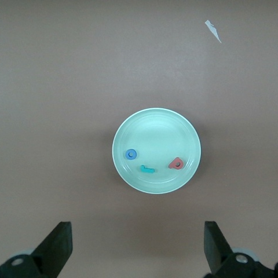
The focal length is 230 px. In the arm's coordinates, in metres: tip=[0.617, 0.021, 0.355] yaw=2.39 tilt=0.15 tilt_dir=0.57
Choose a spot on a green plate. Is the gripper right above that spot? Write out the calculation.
Green plate: at (157, 119)
Spot straight below the gripper: (153, 133)
Offset right in the picture ≈ 0.007 m
Offset up in the picture ≈ 0.032 m
Picture right, in the arm's axes = (cos(yaw), sin(yaw)) = (cos(2.39), sin(2.39)) = (-0.731, 0.683)
Picture up, in the arm's axes = (-sin(yaw), cos(yaw)) = (-0.683, -0.731)
Move = offset right × picture right + offset up × picture up = 0.007 × (-0.731, 0.683) + 0.032 × (-0.683, -0.731) = (-0.027, -0.019) m
Target = tip + move = (0.617, 0.021) + (-0.027, -0.019) = (0.590, 0.002) m
Distance to move = √((-0.027)² + (-0.019)²) = 0.033 m
Lined up (within 0.02 m)? 0.033 ≥ 0.02, so no
